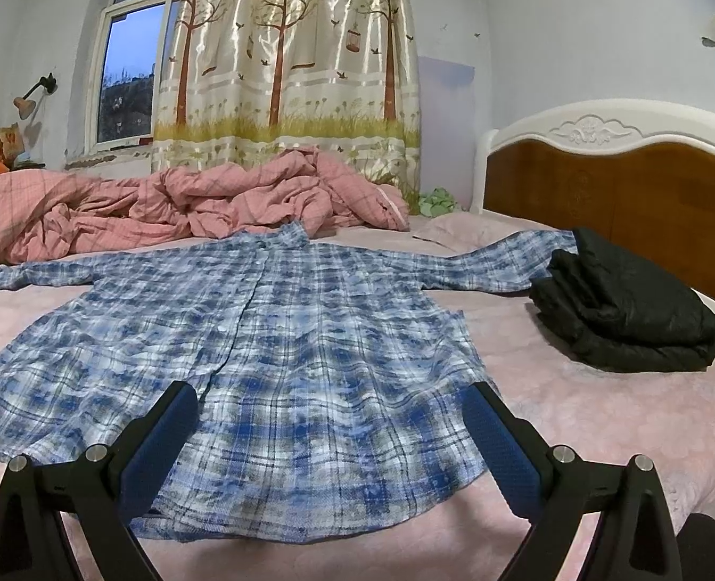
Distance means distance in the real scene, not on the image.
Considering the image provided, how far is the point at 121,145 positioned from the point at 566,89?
80.75 inches

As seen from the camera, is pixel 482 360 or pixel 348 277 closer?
pixel 482 360

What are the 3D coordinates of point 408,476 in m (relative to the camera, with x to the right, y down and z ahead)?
(0.032, 0.111, 0.172)

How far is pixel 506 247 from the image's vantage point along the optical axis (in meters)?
0.67

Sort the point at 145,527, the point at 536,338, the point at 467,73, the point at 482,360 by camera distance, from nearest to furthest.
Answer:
the point at 145,527 → the point at 482,360 → the point at 536,338 → the point at 467,73

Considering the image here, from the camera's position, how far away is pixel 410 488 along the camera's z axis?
165 millimetres

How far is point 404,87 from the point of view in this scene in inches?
48.04

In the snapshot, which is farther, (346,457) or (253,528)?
(346,457)

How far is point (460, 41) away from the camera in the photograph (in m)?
1.25

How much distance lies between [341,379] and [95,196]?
0.95 meters

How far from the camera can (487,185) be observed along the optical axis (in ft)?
4.60

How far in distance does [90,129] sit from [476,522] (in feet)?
7.21

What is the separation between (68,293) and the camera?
420 mm

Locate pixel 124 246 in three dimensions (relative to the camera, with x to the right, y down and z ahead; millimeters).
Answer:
(-618, -119, 708)

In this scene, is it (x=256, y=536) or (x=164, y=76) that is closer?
(x=256, y=536)

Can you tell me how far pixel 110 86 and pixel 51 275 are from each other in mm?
1567

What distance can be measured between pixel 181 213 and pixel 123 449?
968 millimetres

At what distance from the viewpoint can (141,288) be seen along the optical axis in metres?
0.47

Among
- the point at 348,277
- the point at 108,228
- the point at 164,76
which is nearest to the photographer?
the point at 348,277

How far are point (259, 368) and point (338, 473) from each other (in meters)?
0.15

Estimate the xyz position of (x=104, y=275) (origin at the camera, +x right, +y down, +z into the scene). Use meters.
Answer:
(-0.483, -0.029, 0.491)

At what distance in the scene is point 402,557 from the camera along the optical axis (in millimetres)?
130

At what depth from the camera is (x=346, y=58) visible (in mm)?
1108
